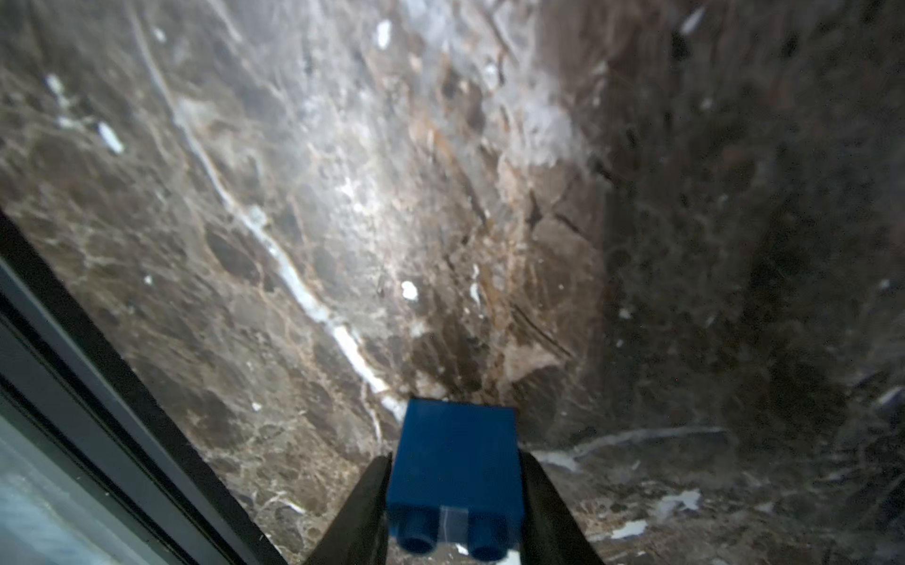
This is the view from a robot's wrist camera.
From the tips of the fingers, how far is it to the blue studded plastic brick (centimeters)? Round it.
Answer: 2 cm
